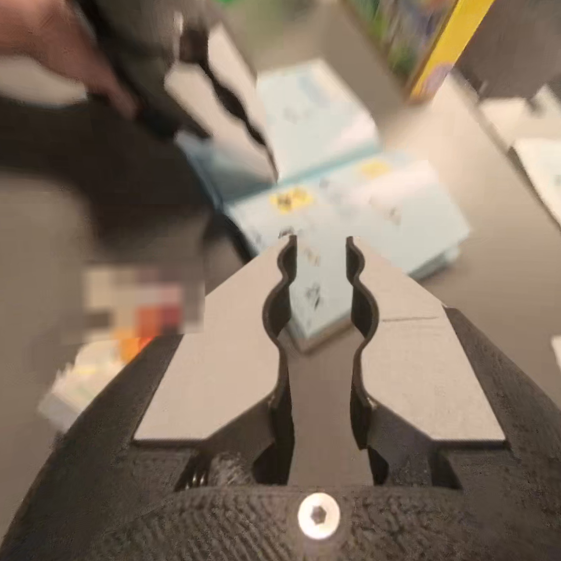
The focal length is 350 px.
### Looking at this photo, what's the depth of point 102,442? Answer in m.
0.069 metres.

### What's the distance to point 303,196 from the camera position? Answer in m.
0.270 metres.

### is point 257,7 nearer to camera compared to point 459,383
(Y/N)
N.

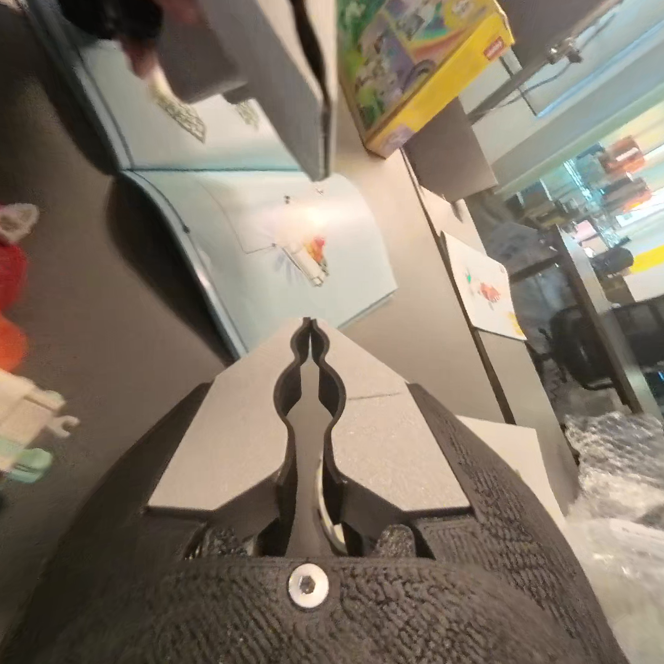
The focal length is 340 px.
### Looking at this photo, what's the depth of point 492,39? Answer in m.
0.317 metres.

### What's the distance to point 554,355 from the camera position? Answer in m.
2.583 metres.

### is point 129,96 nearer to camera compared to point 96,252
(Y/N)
N.

